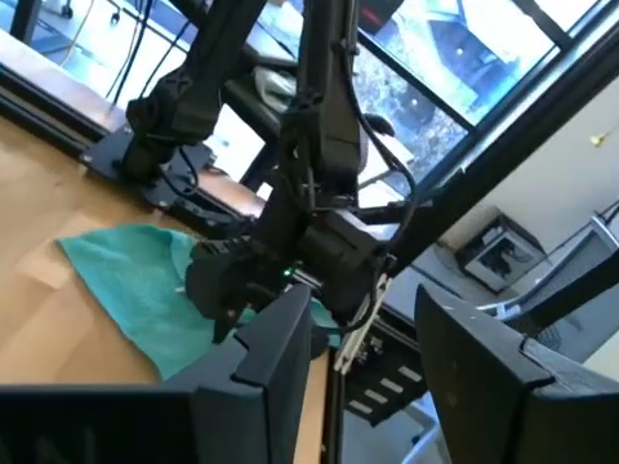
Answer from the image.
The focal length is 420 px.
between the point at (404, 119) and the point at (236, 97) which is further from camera the point at (404, 119)
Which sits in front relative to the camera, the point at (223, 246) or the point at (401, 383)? the point at (223, 246)
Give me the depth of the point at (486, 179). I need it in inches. around 20.6 in
